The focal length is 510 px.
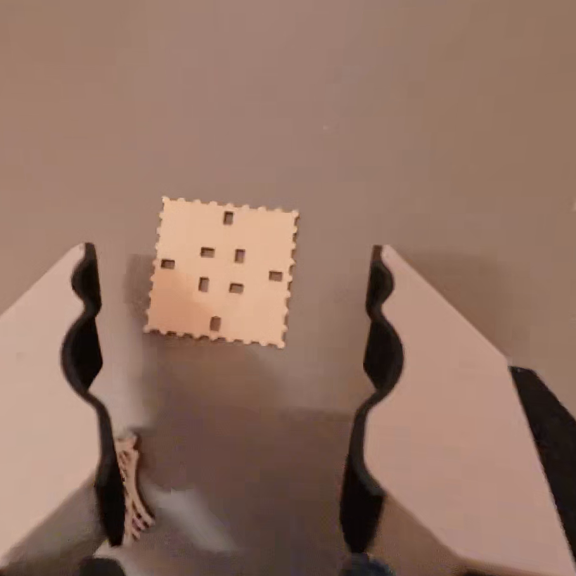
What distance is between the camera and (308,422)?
0.540 ft

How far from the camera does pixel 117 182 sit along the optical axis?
17.4 centimetres

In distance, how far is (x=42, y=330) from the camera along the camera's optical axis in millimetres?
95

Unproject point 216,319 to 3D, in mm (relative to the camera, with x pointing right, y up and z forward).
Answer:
(-25, -10, 167)

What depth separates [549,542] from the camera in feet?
0.219

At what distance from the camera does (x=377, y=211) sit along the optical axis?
17.9cm

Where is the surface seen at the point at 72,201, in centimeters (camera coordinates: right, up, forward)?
(-7.6, 3.0, 17.2)

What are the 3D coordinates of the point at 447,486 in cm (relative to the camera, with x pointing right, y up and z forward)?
(2.1, -2.8, 7.2)

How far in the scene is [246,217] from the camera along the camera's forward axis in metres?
0.173

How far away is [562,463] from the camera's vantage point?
7.8cm

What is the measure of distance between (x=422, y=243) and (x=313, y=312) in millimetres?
44

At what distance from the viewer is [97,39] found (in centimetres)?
18.3

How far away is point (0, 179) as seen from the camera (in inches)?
6.73
